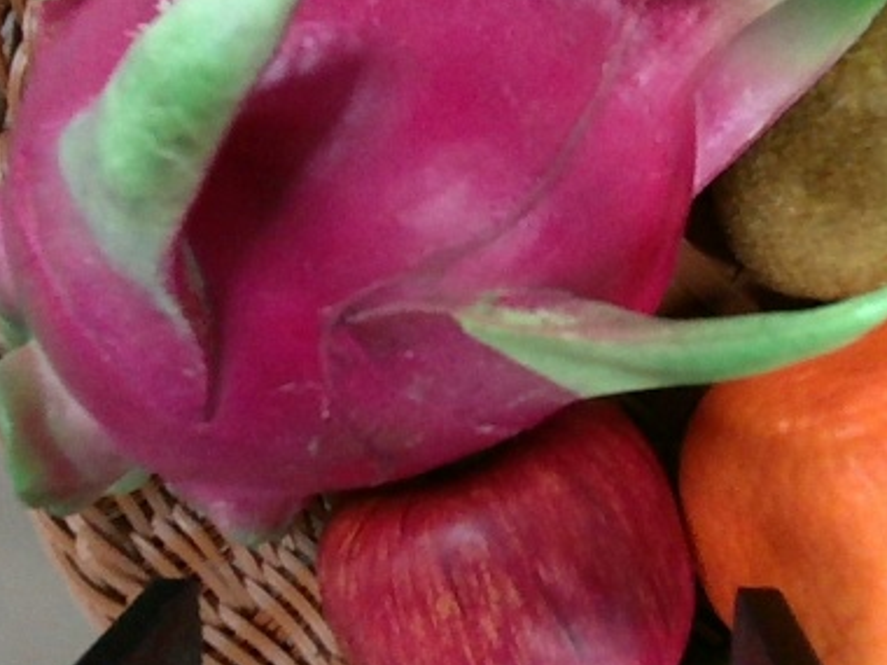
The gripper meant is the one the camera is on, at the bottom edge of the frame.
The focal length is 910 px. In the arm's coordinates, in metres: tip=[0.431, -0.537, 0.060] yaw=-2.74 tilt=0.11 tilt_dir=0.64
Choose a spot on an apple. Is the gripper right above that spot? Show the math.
Apple: at (514, 586)
Where the gripper would land: (468, 638)
Error right in the image: about 0.010 m
Error up in the image: about 0.016 m
Image right, in the arm's axes = (cos(yaw), sin(yaw)) = (cos(-2.74), sin(-2.74)) = (-0.920, -0.391)
Image up, in the arm's axes = (-sin(yaw), cos(yaw)) = (0.391, -0.920)
Move = error right * image right + error up * image up = 0.010 * (-0.920, -0.391) + 0.016 * (0.391, -0.920) = (-0.003, -0.019) m
Target = tip + move = (0.431, -0.537) + (-0.003, -0.019) = (0.428, -0.556) m
Distance to move = sqrt((-0.003)^2 + (-0.019)^2) = 0.019 m
Lined up (within 0.02 m)? 0.019 < 0.02, so yes
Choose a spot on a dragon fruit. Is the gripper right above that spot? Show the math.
Dragon fruit: at (358, 173)
Where the gripper would land: (468, 638)
Error right in the image: about -0.002 m
Error up in the image: about 0.083 m
Image right, in the arm's axes = (cos(yaw), sin(yaw)) = (cos(-2.74), sin(-2.74)) = (-0.920, -0.391)
Image up, in the arm's axes = (-sin(yaw), cos(yaw)) = (0.391, -0.920)
Move = error right * image right + error up * image up = -0.002 * (-0.920, -0.391) + 0.083 * (0.391, -0.920) = (0.034, -0.076) m
Target = tip + move = (0.431, -0.537) + (0.034, -0.076) = (0.465, -0.613) m
Distance to move = sqrt(0.034^2 + (-0.076)^2) = 0.083 m
Lined up (within 0.02 m)? 0.083 >= 0.02, so no
